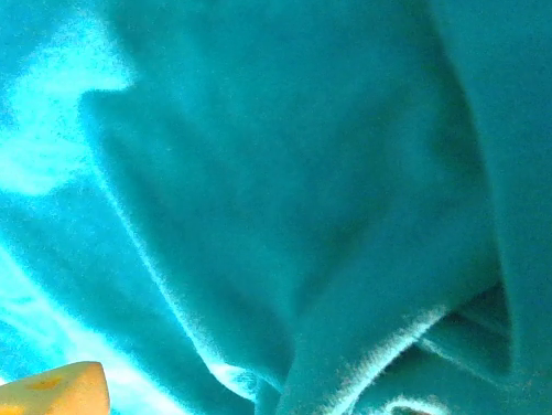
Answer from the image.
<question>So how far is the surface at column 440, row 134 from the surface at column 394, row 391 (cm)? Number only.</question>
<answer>4.2</answer>
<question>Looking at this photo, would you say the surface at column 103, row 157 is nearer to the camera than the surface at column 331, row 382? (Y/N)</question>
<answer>N</answer>
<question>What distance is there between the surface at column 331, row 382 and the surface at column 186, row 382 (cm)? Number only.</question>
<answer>5.4</answer>
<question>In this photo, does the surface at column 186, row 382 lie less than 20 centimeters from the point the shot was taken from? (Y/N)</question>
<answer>Y</answer>
